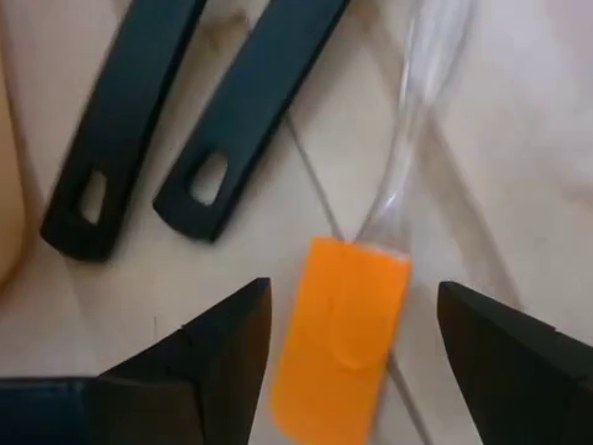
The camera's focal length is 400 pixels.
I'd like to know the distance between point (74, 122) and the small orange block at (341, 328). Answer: 0.123 m
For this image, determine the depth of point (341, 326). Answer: 0.125 m
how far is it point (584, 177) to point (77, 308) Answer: 0.184 m
